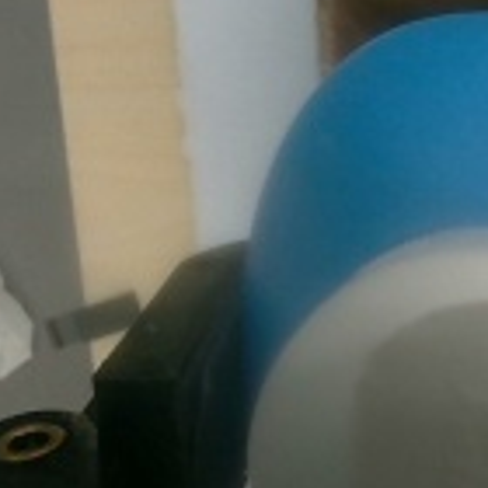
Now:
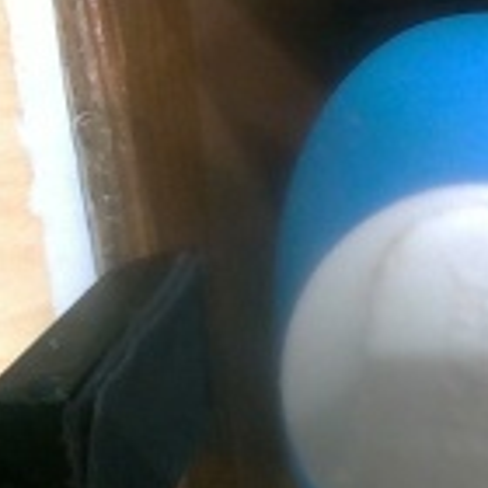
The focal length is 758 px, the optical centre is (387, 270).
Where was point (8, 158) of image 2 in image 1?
[166, 118]
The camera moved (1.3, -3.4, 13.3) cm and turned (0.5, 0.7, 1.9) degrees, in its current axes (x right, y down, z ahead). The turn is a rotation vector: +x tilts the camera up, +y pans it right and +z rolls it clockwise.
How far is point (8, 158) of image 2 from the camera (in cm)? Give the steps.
In image 1: (166, 118)
Lens distortion: small
Without the rotation = (166, 118) rotated by (-0.5, -0.7, -1.9) degrees = (151, 132)
Parallax in x = 151 - 8 = 143 px
Pixels from centre = 151 - 387 = -236 px
Depth = (focal length × move right - pixels from centre × move ahead) / parallax = (758 × 1.3 - (-236) × 13.3) / 143 = (985.4 - (-3138.8)) / 143 = 4124.2 / 143 = 28.8 cm
